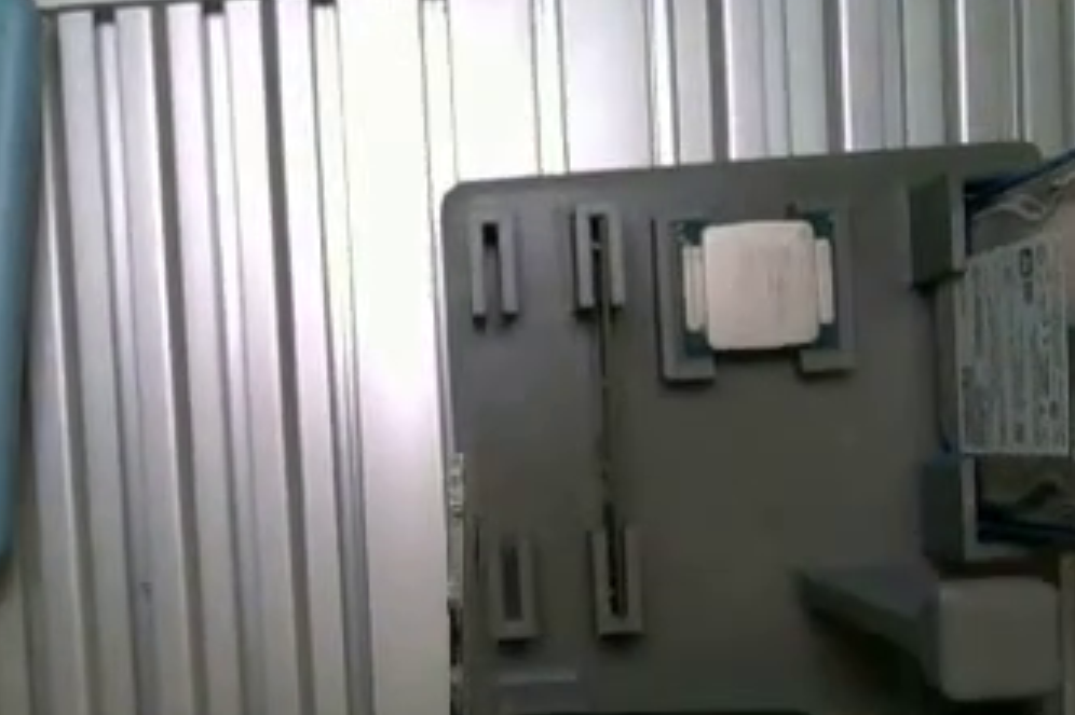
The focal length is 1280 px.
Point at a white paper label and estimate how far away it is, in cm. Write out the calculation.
Location: (1011, 286)
Opposite edges: (1005, 245), (1016, 455)
Span in pixels = √((1016 - 1005)² + (455 - 245)²) = 210 px
True span ≈ 6.3 cm
Distance = focal length · true span / span in pixels = 1280 · 6.3 / 210 = 38.4 cm
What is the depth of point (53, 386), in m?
0.47
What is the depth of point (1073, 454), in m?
0.34
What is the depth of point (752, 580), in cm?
45.0
